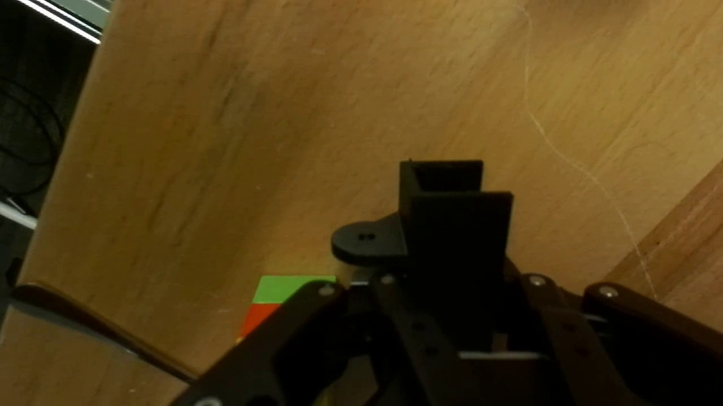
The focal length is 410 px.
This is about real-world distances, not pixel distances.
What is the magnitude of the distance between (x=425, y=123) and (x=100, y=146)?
12.0cm

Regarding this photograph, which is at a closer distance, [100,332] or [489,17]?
[489,17]

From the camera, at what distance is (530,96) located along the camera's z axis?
147 millimetres

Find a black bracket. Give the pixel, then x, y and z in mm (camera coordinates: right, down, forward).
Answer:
(454, 230), at (27, 7, 121)

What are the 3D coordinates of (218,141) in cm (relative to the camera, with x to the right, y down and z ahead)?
(-5.3, -2.4, 15.2)

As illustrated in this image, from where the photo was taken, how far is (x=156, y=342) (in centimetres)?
18.9

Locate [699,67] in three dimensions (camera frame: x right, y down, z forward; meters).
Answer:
(0.116, -0.048, 0.144)

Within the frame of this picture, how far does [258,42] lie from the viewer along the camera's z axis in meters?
0.139

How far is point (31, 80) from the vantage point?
1051 mm

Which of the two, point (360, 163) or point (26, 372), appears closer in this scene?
point (360, 163)

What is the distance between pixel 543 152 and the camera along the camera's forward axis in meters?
0.156

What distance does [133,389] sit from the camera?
7.92 inches

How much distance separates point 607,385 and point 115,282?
0.592 ft

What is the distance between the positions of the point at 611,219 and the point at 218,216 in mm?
157

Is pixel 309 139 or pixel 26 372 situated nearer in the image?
pixel 309 139

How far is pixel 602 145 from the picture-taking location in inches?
6.09

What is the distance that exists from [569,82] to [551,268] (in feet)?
0.252

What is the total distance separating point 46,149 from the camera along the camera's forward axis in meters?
1.125
